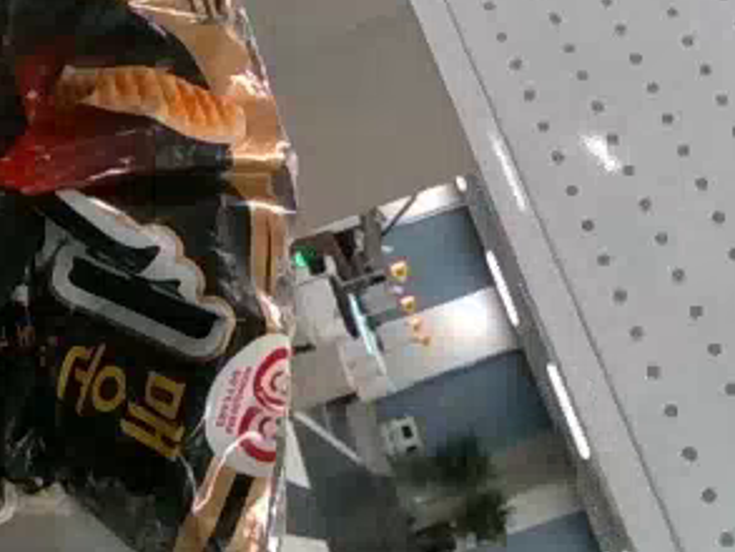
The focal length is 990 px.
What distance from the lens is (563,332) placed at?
390mm

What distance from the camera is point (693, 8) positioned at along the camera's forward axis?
16.85 inches

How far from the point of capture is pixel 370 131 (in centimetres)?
193.5

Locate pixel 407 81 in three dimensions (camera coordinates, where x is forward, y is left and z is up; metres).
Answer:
(1.792, -0.073, 0.359)

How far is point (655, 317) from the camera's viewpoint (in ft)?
1.277

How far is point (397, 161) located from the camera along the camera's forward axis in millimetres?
2099

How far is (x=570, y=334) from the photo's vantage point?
15.35 inches

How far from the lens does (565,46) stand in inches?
16.90

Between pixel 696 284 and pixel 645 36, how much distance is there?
0.114 m

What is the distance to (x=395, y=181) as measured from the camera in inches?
86.33

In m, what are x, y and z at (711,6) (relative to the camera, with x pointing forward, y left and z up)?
(0.428, -0.152, 0.120)

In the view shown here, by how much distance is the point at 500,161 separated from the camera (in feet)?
1.357

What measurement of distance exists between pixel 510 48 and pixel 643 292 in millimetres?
122

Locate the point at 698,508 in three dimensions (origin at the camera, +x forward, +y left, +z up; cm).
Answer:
(36.8, -12.0, -8.4)
